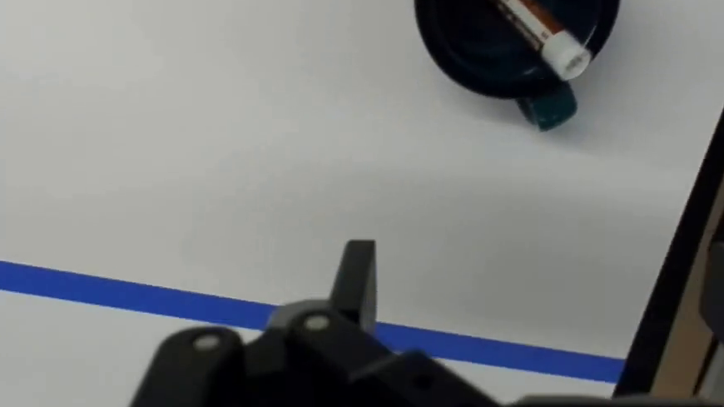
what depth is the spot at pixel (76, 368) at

49.5 cm

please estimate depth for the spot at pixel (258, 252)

45.3 cm

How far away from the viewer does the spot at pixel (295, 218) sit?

44.1 cm

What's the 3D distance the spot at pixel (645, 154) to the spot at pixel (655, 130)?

1.8 cm

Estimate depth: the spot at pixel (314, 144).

42.1 cm

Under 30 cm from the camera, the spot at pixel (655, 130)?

no

